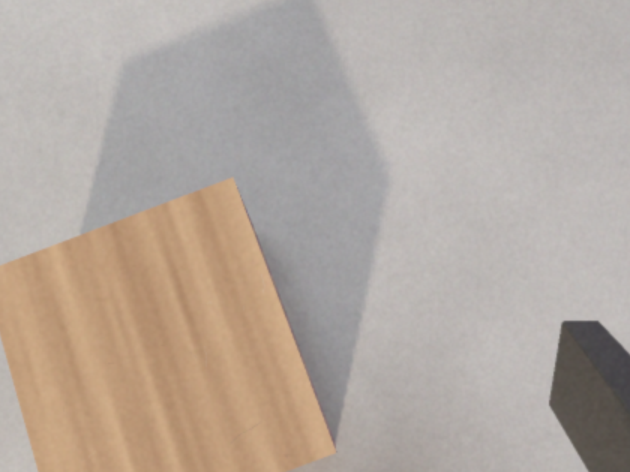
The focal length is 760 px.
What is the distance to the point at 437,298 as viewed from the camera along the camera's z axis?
220 millimetres

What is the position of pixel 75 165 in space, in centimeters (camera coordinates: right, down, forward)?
(-7.5, -2.2, 23.2)

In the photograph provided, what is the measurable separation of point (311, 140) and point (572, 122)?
3.06 inches

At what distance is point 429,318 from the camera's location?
0.719 ft

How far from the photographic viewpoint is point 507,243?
0.224 meters

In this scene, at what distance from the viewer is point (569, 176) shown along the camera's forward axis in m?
0.228

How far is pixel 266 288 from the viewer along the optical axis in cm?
16.8

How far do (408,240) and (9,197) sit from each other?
123mm

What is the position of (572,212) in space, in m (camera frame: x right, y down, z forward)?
(0.074, -0.007, 0.225)

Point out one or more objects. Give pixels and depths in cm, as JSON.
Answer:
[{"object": "block", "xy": [155, 366], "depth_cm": 16.4}]

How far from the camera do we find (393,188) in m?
0.228

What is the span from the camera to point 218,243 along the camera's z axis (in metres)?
0.170

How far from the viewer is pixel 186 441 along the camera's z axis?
0.527ft
